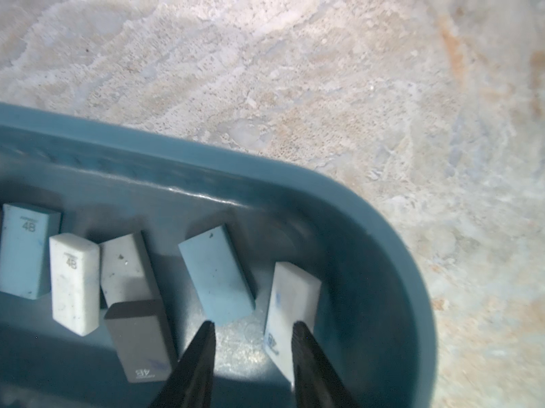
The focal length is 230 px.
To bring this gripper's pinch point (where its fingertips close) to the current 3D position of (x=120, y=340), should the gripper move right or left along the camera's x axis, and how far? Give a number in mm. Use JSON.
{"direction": "left", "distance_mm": 66}

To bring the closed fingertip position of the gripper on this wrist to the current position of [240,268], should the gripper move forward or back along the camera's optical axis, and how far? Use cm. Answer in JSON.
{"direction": "forward", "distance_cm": 2.2}

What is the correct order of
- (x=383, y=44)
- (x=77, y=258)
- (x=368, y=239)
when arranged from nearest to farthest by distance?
(x=368, y=239) → (x=77, y=258) → (x=383, y=44)

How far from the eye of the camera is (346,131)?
12.3cm

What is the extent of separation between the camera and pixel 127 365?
11.0 cm

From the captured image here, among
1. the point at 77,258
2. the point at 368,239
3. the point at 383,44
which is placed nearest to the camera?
the point at 368,239

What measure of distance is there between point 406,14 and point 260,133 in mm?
91

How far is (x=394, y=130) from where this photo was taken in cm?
12.4

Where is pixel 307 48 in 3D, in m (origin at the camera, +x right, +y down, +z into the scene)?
(0.017, -0.074, 0.119)

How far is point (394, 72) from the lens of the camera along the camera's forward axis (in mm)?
122

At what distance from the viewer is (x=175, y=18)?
0.12 metres

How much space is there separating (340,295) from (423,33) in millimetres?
127

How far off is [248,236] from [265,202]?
2.0cm

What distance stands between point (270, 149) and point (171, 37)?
0.247ft

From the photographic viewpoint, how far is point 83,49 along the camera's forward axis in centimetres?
11.5

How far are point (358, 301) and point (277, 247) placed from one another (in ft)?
0.15

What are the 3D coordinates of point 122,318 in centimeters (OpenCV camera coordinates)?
(-6.9, 4.9, 10.0)

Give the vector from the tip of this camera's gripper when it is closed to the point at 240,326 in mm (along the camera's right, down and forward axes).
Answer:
(-11, 13, 31)

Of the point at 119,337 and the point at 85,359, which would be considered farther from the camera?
the point at 85,359

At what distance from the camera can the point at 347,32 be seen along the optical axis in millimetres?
120

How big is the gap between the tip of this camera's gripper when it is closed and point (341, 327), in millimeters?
38

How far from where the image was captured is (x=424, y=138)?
125 millimetres

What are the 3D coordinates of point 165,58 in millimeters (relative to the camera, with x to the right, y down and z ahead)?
(-57, -72, 117)

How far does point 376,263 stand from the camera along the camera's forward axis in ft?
0.23

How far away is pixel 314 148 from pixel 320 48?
0.05m

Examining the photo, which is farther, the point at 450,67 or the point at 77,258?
the point at 450,67
